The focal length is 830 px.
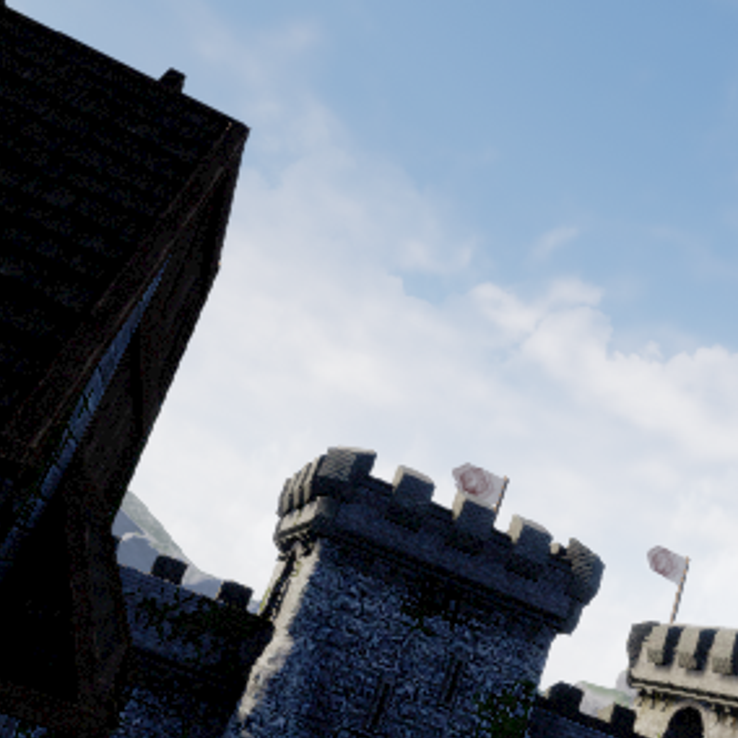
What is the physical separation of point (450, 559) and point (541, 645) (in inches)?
197

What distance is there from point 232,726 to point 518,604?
11248 mm

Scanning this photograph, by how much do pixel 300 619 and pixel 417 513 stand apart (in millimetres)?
5653

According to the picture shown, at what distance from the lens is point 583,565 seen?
3148cm

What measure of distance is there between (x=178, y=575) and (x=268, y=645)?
725cm

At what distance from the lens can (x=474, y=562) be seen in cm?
3074

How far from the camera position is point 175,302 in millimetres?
7829

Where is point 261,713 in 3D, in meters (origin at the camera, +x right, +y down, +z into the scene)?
(-3.58, 11.79, 27.52)

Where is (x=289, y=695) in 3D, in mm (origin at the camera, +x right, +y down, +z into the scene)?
(-2645, 11291, 27816)

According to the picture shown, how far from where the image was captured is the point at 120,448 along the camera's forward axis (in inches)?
339

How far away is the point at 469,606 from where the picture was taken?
1211 inches

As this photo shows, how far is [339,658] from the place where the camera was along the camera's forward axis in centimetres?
2913

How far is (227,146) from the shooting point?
20.9 ft

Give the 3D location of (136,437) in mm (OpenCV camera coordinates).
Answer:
(-2600, 837, 9441)

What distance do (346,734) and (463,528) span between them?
836cm

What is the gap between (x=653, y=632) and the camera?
4089 centimetres

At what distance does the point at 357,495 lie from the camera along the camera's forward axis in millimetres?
30295
